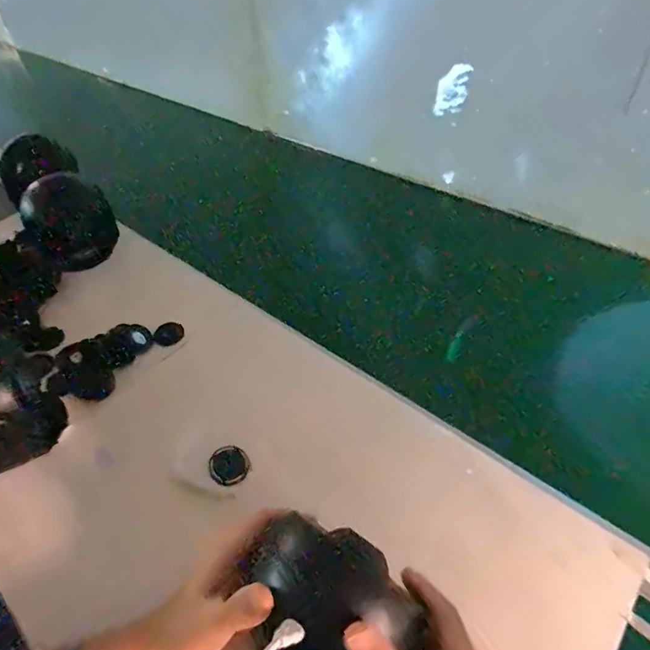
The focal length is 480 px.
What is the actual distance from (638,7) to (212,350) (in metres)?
0.629

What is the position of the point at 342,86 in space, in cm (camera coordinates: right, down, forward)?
(3.0, -43.3, 85.1)

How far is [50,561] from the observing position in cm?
45.1

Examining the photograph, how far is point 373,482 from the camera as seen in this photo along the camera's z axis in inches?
20.42

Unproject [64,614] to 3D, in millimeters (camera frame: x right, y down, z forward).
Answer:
(-240, 264, 435)

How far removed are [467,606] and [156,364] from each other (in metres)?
0.394

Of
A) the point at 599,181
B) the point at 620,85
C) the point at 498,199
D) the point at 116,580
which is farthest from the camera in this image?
the point at 498,199

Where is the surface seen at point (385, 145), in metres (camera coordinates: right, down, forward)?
(0.106, -0.328, 0.869)

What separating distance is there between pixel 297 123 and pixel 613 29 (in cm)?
52.4

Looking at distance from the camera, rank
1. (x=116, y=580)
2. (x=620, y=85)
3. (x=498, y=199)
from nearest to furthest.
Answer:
(x=116, y=580) < (x=620, y=85) < (x=498, y=199)

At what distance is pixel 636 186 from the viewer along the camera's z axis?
0.670m

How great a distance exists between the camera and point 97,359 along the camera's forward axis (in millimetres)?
552

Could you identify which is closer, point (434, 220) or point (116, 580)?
point (116, 580)

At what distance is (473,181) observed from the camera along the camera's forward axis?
0.801m

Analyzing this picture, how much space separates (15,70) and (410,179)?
1909 millimetres

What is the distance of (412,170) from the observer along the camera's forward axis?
2.808ft

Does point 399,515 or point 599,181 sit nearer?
point 399,515

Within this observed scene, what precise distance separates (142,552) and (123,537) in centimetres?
2.5

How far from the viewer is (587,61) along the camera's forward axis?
629 millimetres

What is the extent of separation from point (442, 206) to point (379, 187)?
0.391ft

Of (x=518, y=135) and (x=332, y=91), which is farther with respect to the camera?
(x=332, y=91)

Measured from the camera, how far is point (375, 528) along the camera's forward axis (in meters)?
0.503

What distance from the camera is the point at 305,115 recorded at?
3.007 feet
